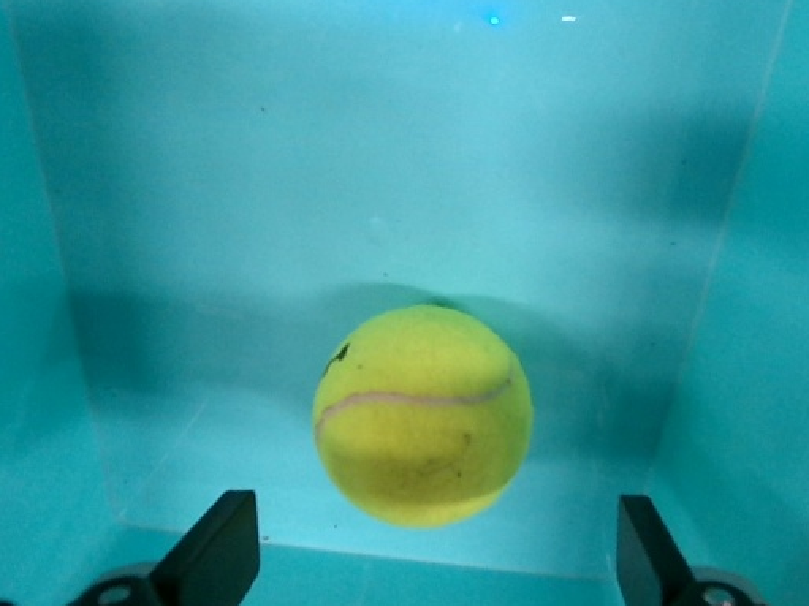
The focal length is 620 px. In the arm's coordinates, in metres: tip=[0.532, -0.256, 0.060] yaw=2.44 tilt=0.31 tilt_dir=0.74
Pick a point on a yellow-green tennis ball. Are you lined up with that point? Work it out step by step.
Yellow-green tennis ball: at (421, 401)
Where the gripper would land: (446, 484)
Error right in the image ~ -0.006 m
Error up in the image ~ 0.022 m
Image right, in the arm's axes = (cos(yaw), sin(yaw)) = (cos(2.44), sin(2.44)) = (-0.764, 0.645)
Image up, in the arm's axes = (-sin(yaw), cos(yaw)) = (-0.645, -0.764)
Move = error right * image right + error up * image up = -0.006 * (-0.764, 0.645) + 0.022 * (-0.645, -0.764) = (-0.010, -0.021) m
Target = tip + move = (0.532, -0.256) + (-0.010, -0.021) = (0.522, -0.277) m
Length of the move = sqrt((-0.010)**2 + (-0.021)**2) = 0.023 m
Lined up (within 0.02 m)? 0.023 >= 0.02, so no
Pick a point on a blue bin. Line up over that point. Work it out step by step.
Blue bin: at (672, 140)
Where the gripper would land: (446, 484)
Error right in the image ~ 0.066 m
Error up in the image ~ 0.086 m
Image right, in the arm's axes = (cos(yaw), sin(yaw)) = (cos(2.44), sin(2.44)) = (-0.764, 0.645)
Image up, in the arm's axes = (-sin(yaw), cos(yaw)) = (-0.645, -0.764)
Move = error right * image right + error up * image up = 0.066 * (-0.764, 0.645) + 0.086 * (-0.645, -0.764) = (-0.106, -0.023) m
Target = tip + move = (0.532, -0.256) + (-0.106, -0.023) = (0.426, -0.279) m
Length of the move = sqrt((-0.106)**2 + (-0.023)**2) = 0.108 m
Lined up before the move (within 0.02 m)? 0.108 >= 0.02, so no
